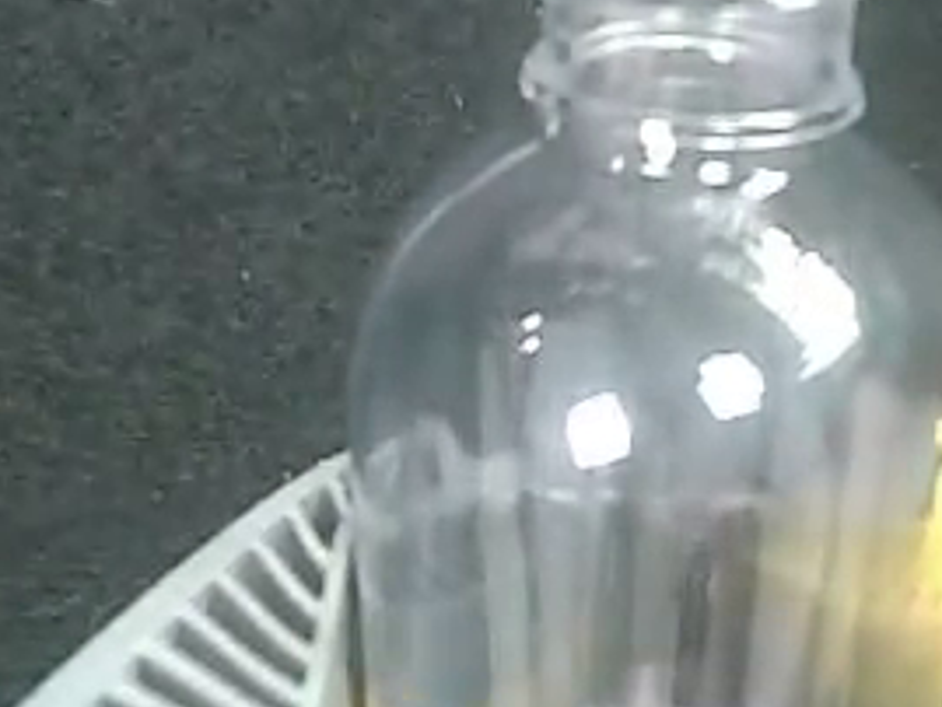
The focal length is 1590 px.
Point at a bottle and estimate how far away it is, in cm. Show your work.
Location: (579, 684)
Edge pixels: (355, 486), (933, 486)
Size in the image = 933 − 355 = 578 px
Physical size ≈ 4.2 cm
Depth = focal length × physical size ÷ size in the image = 1590 × 4.2 ÷ 578 = 11.6 cm
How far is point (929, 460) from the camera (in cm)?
11.2
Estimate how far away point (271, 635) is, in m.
0.104
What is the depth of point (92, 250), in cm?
15.3
